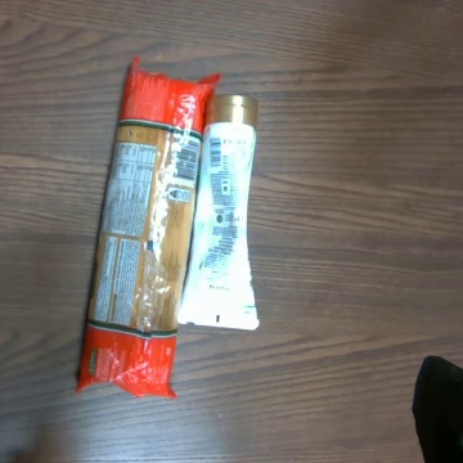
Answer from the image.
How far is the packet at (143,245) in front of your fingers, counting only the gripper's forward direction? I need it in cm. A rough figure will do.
Something like 25 cm.

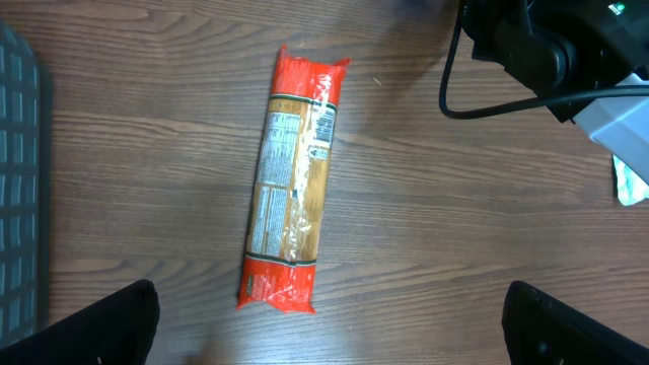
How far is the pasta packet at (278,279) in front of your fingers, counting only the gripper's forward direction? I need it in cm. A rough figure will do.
Something like 21 cm.

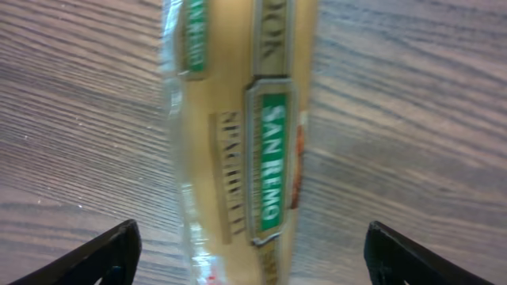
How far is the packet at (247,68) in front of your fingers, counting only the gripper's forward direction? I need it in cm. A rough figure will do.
Something like 3 cm.

